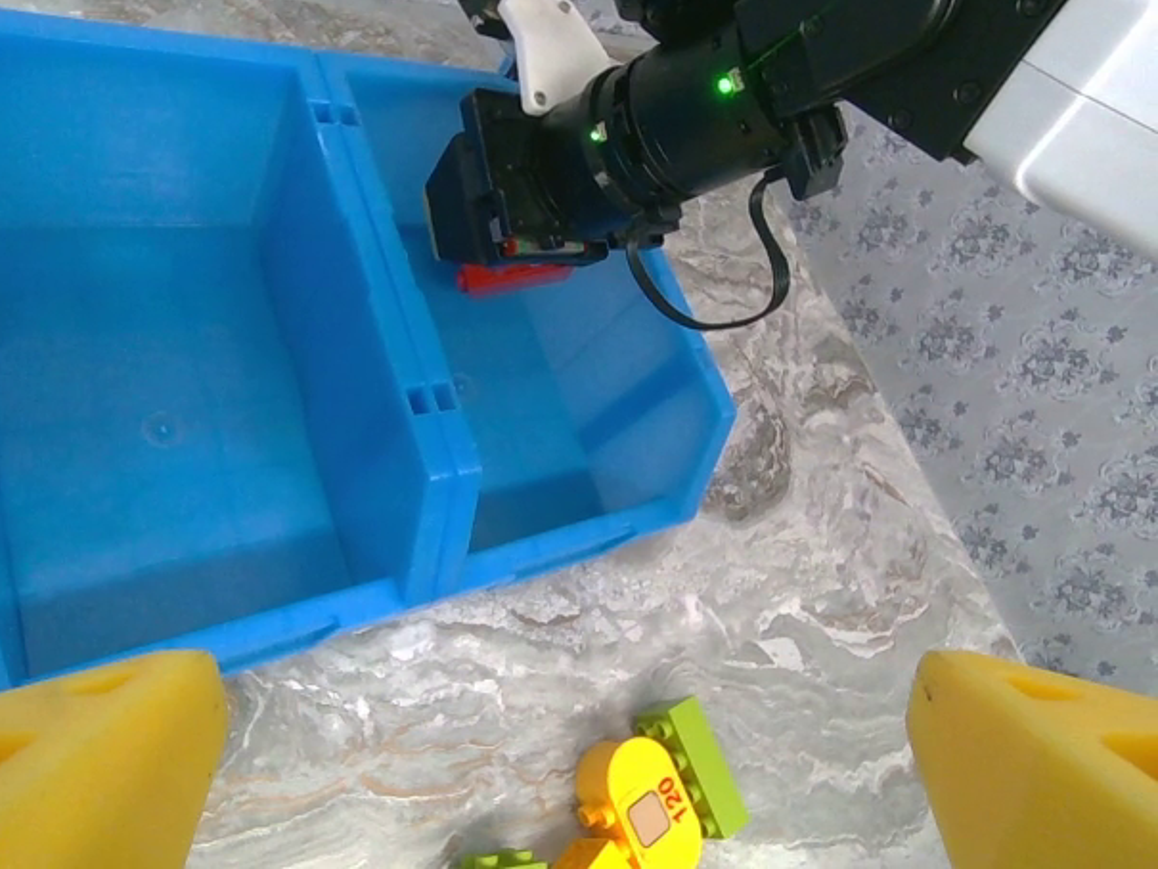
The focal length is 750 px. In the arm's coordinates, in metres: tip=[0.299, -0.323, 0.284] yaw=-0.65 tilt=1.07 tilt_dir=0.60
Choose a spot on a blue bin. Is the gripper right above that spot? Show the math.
Blue bin: pixel (236, 429)
Spot straight below the gripper: (236, 803)
Error right in the image ≈ -0.033 m
Error up in the image ≈ 0.154 m
Image right, in the arm's axes = (cos(yaw), sin(yaw)) = (cos(-0.65), sin(-0.65)) = (0.796, -0.605)
Image up, in the arm's axes = (-sin(yaw), cos(yaw)) = (0.605, 0.796)
Move = error right × image right + error up × image up = -0.033 × (0.796, -0.605) + 0.154 × (0.605, 0.796) = (0.067, 0.143) m
New position = tip + move = (0.299, -0.323) + (0.067, 0.143) = (0.366, -0.180) m
Length of the move = √(0.067² + 0.143²) = 0.158 m
Lined up (within 0.02 m)? 0.158 ≥ 0.02, so no
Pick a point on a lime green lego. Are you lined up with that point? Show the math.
Lime green lego: pixel (680, 726)
Spot straight below the gripper: (236, 803)
Error right in the image ≈ 0.193 m
Error up in the image ≈ 0.039 m
Image right, in the arm's axes = (cos(yaw), sin(yaw)) = (cos(-0.65), sin(-0.65)) = (0.796, -0.605)
Image up, in the arm's axes = (-sin(yaw), cos(yaw)) = (0.605, 0.796)
Move = error right × image right + error up × image up = 0.193 × (0.796, -0.605) + 0.039 × (0.605, 0.796) = (0.177, -0.086) m
New position = tip + move = (0.299, -0.323) + (0.177, -0.086) = (0.476, -0.409) m
Length of the move = √(0.177² + (-0.086)²) = 0.197 m
Lined up (within 0.02 m)? 0.197 ≥ 0.02, so no
